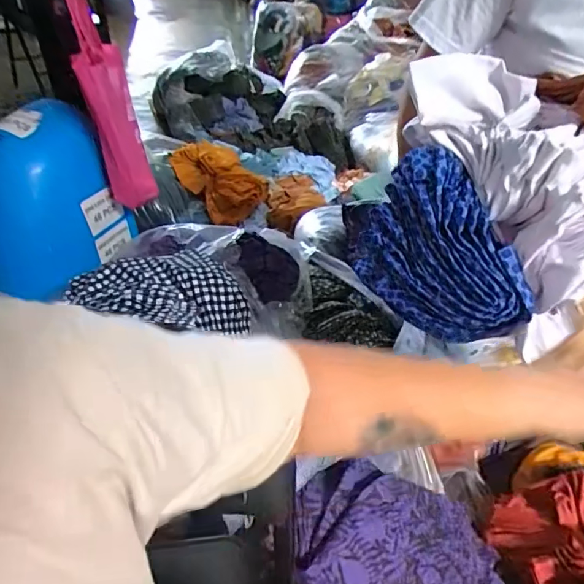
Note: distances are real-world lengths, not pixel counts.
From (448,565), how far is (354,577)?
6.77 inches

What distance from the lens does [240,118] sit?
279.6 cm

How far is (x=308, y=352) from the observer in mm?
369

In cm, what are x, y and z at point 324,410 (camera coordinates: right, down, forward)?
(2.5, 9.2, 36.6)

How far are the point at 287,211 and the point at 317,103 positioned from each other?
4.215ft

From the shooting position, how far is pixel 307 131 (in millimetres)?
2409

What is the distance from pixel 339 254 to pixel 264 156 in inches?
36.95

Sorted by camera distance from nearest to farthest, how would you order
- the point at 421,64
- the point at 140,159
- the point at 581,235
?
the point at 581,235, the point at 421,64, the point at 140,159

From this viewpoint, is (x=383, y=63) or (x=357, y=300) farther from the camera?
(x=383, y=63)

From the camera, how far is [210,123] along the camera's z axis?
9.111 feet

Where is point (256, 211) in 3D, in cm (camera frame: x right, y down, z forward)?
(-12.9, -29.4, 173.0)

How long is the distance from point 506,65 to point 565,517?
79.9cm

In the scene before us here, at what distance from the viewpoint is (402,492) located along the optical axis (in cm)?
77.9

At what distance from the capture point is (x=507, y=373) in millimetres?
385

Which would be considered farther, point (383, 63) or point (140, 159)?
point (383, 63)

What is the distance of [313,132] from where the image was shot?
94.14 inches

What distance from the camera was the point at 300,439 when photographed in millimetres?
369

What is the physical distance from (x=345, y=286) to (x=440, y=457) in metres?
0.475

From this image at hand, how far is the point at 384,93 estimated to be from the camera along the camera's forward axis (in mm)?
2548

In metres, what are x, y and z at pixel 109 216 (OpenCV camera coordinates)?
(-0.526, -0.218, 1.359)

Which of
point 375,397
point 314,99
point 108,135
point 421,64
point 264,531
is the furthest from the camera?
point 314,99

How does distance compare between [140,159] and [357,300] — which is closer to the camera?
[357,300]

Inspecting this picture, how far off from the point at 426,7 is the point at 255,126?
229.0 centimetres
